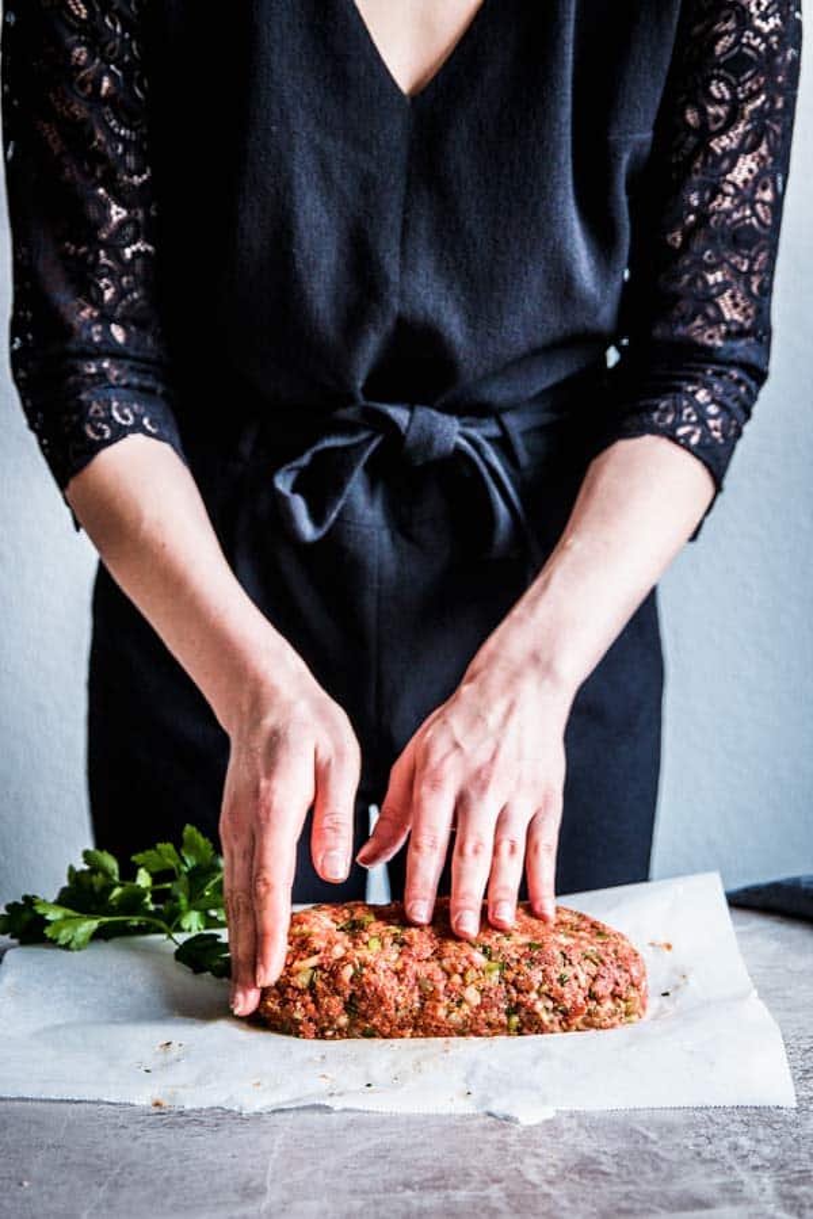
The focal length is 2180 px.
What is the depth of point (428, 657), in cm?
145.8
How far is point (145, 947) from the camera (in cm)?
134.7
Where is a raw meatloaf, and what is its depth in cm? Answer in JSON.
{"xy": [450, 977], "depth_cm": 123.9}
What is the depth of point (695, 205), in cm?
138.4
